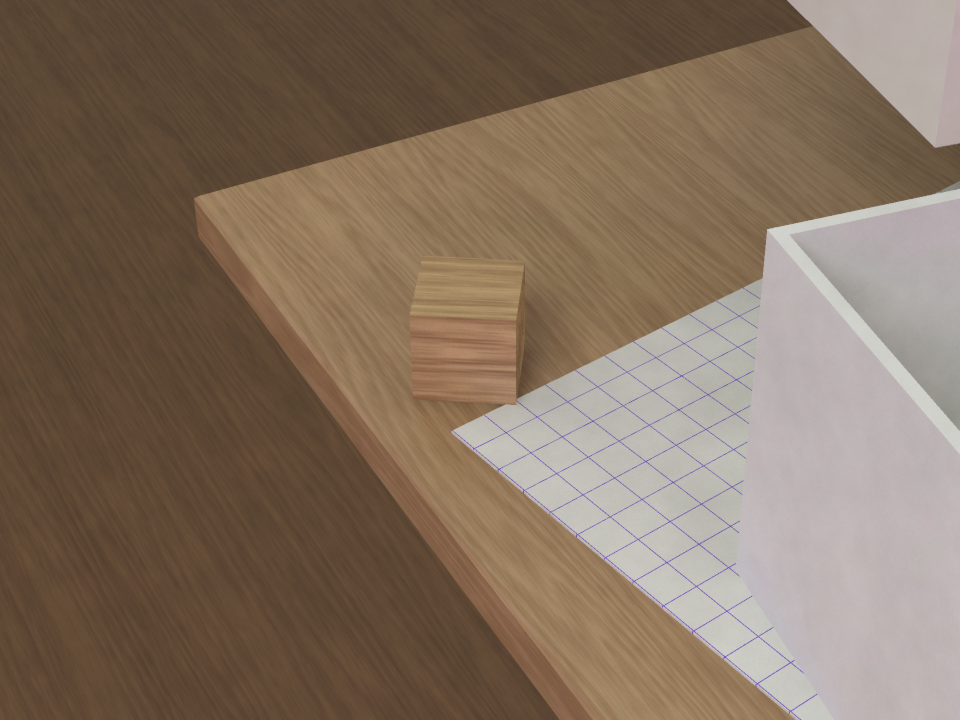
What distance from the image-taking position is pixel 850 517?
2.221 feet

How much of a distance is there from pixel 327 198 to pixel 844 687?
0.44m

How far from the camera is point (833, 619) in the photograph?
27.96 inches

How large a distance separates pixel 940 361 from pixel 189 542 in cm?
115.3

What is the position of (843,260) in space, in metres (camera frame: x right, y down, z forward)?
(0.135, -0.037, 0.707)

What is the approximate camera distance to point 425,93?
248.1cm

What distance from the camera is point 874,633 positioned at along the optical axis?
2.225 feet

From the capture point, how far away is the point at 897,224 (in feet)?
2.31

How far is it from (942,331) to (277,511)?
116.1 cm

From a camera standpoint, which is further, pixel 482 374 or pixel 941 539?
pixel 482 374

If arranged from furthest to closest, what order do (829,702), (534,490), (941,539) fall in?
(534,490) > (829,702) > (941,539)

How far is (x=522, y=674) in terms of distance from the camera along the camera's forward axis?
65.32 inches

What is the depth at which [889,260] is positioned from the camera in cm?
71.5

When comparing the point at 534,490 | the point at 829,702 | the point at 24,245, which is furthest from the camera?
the point at 24,245

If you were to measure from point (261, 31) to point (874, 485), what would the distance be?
2.08 m

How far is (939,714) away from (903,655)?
26mm

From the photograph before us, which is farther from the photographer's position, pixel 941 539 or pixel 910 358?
pixel 910 358

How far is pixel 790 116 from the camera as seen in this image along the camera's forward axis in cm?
109.7

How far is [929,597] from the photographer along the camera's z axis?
2.071 ft

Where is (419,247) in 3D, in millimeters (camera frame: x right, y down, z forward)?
(-32, -59, 994)

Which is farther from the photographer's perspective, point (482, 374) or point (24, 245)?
point (24, 245)

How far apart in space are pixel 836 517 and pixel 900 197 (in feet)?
1.25

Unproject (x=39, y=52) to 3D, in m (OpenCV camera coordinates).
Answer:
(-0.599, -0.418, 2.585)
